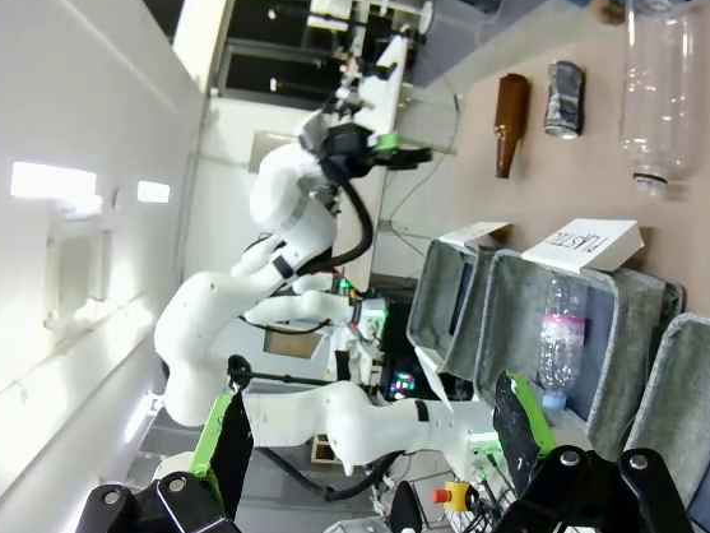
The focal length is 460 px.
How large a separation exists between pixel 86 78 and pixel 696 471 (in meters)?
3.327

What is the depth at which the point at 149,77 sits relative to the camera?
12.035 ft

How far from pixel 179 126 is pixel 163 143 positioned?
516 millimetres

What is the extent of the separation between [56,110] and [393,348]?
2330 mm

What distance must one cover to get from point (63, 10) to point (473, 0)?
2.702m

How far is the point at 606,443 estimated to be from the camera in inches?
15.67

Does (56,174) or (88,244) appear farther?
(88,244)

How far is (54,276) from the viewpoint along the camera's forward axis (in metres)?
2.474

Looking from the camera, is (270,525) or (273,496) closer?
(270,525)

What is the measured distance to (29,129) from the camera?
1.994 metres

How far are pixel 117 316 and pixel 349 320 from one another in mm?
2417

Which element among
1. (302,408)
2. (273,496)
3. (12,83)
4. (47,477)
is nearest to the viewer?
(302,408)

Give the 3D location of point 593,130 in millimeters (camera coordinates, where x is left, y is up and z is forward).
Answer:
(-337, 195, 584)

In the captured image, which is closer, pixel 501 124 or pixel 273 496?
pixel 501 124

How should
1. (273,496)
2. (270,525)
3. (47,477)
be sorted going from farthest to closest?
1. (273,496)
2. (270,525)
3. (47,477)

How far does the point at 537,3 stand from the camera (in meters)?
2.273

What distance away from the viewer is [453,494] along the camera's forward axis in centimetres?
100.6

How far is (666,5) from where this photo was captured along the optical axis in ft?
1.303

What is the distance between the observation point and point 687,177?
403 millimetres

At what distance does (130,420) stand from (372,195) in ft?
11.471

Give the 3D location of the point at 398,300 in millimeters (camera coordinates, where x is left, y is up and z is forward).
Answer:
(-203, -157, 2167)

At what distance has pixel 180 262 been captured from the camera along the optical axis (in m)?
5.605

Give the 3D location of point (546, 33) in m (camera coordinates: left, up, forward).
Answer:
(-1.039, 1.278, 2.178)
